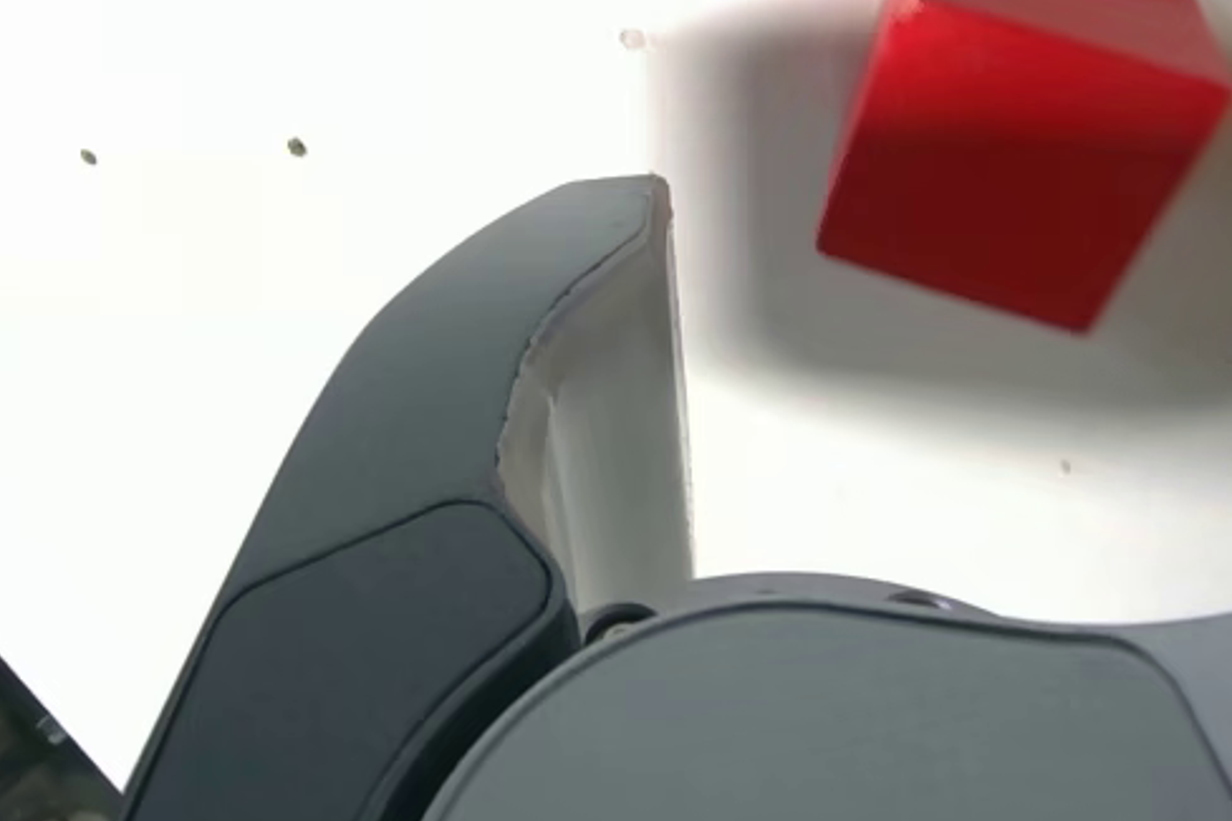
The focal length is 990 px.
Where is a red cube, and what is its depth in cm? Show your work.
Position in the image: (1046, 92)
Edge pixels: (866, 71), (1186, 171)
Size in pixels = √((1186 − 866)² + (171 − 71)²) = 335 px
Physical size ≈ 4.0 cm
Distance = focal length × physical size ÷ size in pixels = 990 × 4.0 ÷ 335 = 11.8 cm
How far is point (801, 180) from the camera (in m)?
0.18
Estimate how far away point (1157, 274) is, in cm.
16.9
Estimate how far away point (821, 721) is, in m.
0.06
